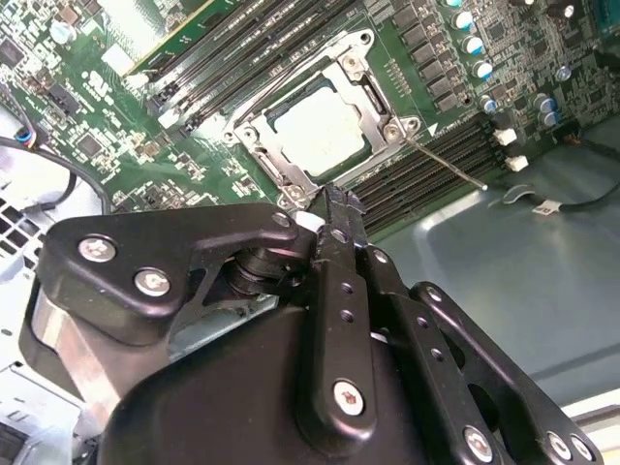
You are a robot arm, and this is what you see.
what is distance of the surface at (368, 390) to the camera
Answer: Estimated at 6.6 centimeters.
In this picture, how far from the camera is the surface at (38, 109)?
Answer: That's 22.1 centimeters.
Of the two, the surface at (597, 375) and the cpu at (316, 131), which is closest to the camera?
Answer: The surface at (597, 375), it seems.
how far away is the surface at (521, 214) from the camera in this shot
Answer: Close to 22.0 centimeters.
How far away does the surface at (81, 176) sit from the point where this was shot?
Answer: The depth is 23.6 centimeters.
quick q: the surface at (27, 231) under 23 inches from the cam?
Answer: yes
